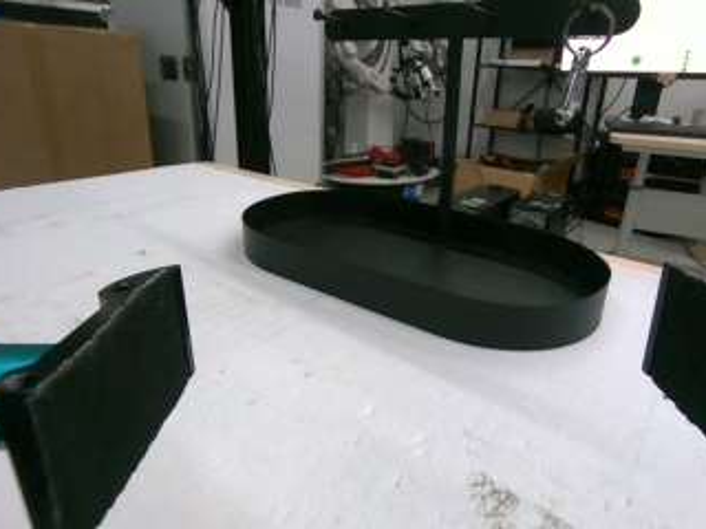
distance from camera to the point at 682,76:
1417 millimeters.
distance from camera to the tray located at 426,305:
285 millimeters.
distance from camera to the point at 221,457:
197 millimeters.
distance from camera to the point at 435,124:
3522 millimeters.
distance from camera to the point at 398,351:
271 millimeters.
distance from camera to the point at 230,25:
1385 millimeters.
